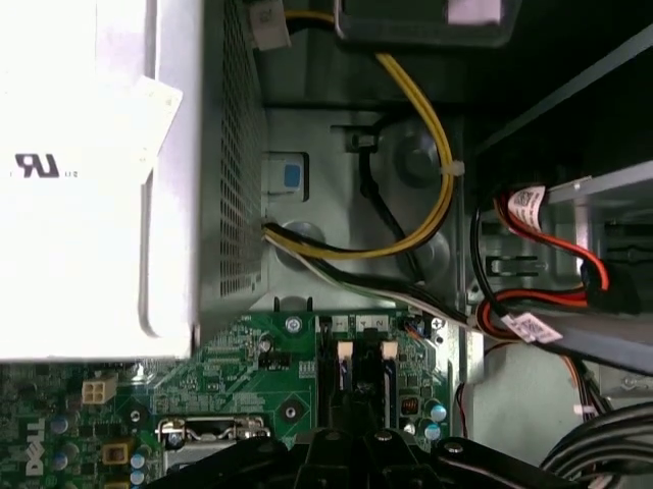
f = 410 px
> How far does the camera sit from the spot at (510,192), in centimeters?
16.3 centimeters
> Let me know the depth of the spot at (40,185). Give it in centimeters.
6.0 centimeters
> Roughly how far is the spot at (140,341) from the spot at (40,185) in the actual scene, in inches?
1.1 inches
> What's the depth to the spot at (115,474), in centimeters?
19.0 centimeters
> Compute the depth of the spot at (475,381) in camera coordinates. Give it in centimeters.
21.2 centimeters
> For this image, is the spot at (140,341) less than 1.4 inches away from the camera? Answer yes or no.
no
